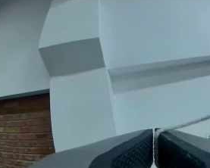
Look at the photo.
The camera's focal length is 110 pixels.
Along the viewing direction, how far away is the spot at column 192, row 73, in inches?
33.1 inches
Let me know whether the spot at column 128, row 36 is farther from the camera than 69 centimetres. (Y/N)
Y
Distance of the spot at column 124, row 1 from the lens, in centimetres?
101.7 centimetres
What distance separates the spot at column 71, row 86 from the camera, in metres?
0.808 metres
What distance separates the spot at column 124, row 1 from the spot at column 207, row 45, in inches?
37.7 inches
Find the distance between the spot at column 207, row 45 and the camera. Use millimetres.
736 millimetres
